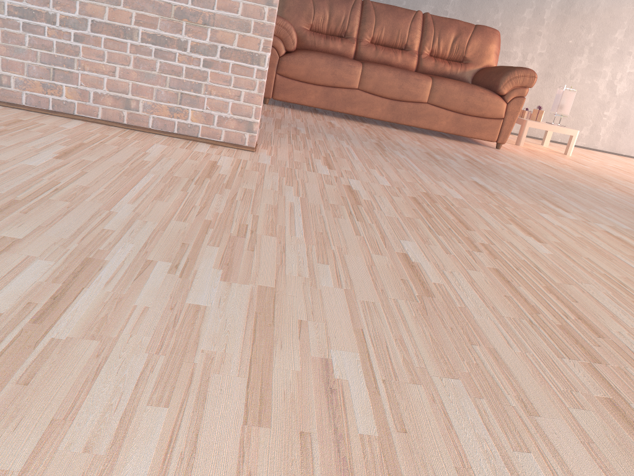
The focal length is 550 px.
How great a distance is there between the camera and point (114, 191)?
5.05 feet

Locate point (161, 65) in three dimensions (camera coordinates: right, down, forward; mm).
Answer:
(-649, -722, 2299)

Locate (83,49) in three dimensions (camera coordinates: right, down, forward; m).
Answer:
(-0.96, -0.77, 2.26)

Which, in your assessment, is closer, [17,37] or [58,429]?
[58,429]

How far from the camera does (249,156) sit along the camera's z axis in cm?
233

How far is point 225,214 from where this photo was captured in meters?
1.54

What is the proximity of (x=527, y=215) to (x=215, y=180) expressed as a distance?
1.31m

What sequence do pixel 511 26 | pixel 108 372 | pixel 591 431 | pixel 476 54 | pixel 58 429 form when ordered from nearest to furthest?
1. pixel 58 429
2. pixel 108 372
3. pixel 591 431
4. pixel 476 54
5. pixel 511 26

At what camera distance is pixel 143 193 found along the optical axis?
5.19ft

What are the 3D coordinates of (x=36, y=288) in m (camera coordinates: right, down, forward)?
(-0.49, 0.09, 0.96)

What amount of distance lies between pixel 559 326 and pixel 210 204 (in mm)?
977

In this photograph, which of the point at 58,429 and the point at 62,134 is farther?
the point at 62,134

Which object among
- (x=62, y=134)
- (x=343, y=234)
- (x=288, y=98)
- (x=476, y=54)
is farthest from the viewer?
(x=476, y=54)

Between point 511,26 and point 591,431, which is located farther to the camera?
point 511,26

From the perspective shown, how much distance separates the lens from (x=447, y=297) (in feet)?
4.22

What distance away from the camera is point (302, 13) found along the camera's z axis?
469 centimetres

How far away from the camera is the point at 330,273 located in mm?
1286

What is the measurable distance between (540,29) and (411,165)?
3.91 meters

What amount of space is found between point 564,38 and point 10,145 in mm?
5791

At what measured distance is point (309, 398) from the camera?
2.67 feet

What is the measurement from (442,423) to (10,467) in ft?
1.87

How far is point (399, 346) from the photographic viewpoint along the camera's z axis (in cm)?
102

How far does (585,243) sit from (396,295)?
1152mm
